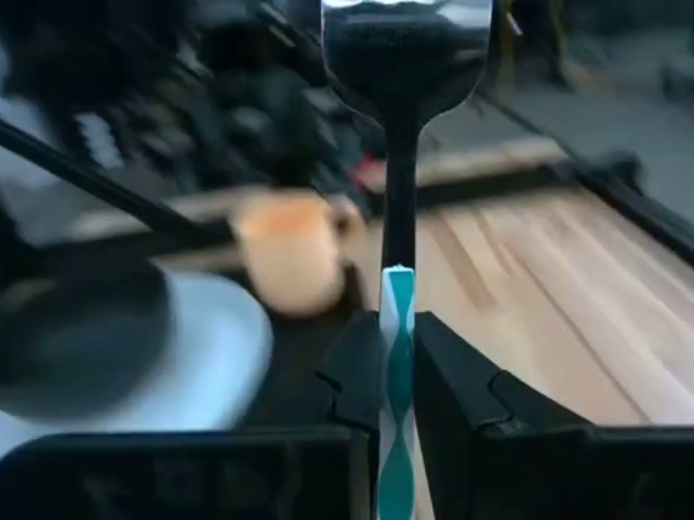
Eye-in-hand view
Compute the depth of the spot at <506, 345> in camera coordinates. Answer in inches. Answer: 14.6
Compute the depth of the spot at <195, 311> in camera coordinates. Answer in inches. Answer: 17.5
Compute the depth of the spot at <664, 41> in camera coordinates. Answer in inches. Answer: 165.8
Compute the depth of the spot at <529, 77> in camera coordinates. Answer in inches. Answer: 163.4
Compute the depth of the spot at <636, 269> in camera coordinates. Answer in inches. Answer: 16.8
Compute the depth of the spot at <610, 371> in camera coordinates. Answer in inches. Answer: 13.1
